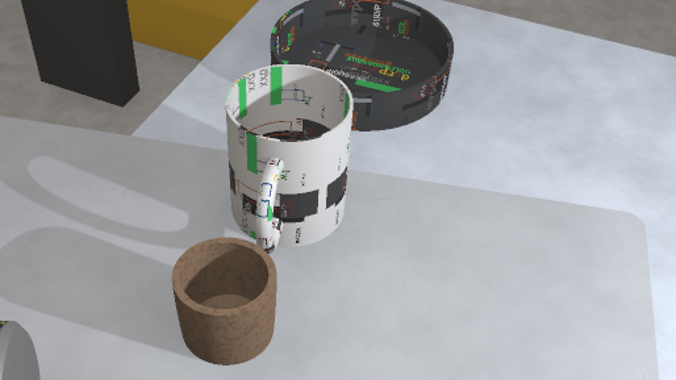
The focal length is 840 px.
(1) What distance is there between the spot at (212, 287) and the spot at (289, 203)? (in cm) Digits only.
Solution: 7.1
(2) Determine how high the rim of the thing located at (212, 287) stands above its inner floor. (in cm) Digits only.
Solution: 4.5
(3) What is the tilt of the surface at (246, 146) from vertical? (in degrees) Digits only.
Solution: 0
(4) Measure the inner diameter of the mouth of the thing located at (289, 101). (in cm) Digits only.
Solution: 7.4
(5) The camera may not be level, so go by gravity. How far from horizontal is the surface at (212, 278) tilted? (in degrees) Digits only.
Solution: 88
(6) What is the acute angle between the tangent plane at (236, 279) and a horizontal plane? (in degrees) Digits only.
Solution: 87
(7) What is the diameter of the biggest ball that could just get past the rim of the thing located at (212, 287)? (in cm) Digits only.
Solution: 5.0
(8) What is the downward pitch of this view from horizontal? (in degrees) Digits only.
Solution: 42
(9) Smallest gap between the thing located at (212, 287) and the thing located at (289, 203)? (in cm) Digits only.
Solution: 0.6
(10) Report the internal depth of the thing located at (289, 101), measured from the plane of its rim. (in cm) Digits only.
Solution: 8.6
